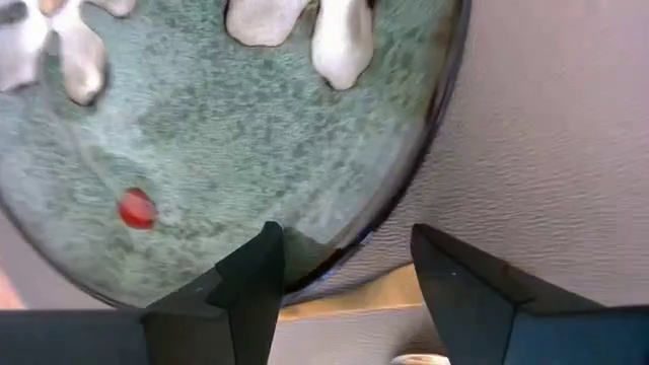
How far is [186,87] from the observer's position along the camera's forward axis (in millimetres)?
119

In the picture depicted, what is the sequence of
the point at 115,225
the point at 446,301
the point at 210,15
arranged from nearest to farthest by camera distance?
the point at 446,301 → the point at 210,15 → the point at 115,225

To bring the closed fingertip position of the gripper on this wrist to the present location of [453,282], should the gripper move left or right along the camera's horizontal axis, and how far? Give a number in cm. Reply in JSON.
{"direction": "right", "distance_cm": 2.2}

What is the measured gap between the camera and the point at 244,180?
11.7 cm

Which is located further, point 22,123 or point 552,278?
point 22,123

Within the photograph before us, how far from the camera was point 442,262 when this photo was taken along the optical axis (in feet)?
0.279

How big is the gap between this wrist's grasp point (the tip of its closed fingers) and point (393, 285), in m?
0.023

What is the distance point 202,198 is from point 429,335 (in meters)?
0.095

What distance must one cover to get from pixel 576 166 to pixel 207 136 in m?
0.119

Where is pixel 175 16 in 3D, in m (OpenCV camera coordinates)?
(-0.052, -0.059, 0.116)

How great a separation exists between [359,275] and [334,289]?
0.012 m

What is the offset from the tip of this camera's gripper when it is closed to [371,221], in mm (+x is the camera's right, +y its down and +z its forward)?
(6, -5, 2)

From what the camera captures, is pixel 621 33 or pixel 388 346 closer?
pixel 621 33

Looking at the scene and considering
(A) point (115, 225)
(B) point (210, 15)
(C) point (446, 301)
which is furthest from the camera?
(A) point (115, 225)

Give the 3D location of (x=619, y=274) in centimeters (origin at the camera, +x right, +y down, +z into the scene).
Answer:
(8.6, 2.7, 9.4)

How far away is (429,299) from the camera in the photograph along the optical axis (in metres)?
0.094

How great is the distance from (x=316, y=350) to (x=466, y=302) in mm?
75

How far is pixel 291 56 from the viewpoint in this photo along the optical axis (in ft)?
0.344

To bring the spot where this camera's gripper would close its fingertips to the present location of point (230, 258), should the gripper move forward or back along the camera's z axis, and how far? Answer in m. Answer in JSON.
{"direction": "back", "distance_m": 0.031}

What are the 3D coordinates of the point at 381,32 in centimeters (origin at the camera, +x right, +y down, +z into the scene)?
(1.8, -4.4, 9.7)

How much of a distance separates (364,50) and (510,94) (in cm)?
4.5

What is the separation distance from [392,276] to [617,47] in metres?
0.092

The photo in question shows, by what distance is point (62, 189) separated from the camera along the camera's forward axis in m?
0.142

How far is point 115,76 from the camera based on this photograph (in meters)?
0.128

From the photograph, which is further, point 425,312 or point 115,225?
point 115,225

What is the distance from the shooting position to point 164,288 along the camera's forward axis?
0.128 m

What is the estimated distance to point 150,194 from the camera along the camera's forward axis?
0.130 meters
